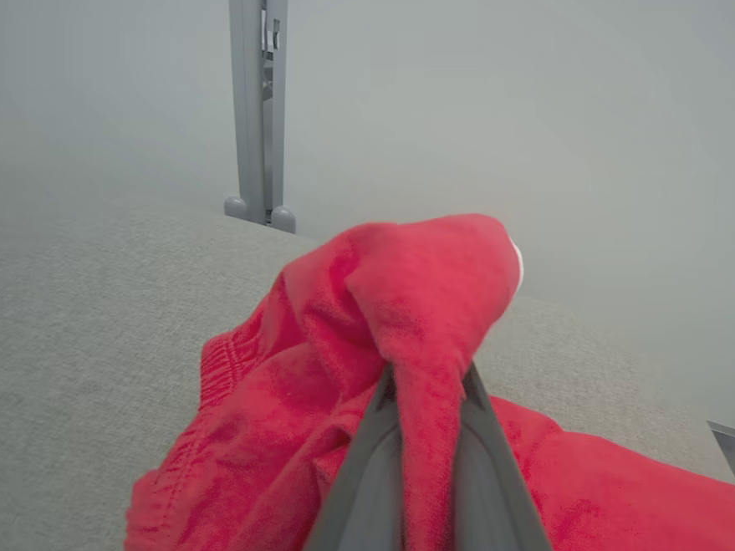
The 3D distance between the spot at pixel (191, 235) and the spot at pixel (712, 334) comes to 721mm.
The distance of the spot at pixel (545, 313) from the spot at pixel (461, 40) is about 351mm.
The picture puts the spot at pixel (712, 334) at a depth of 567mm.
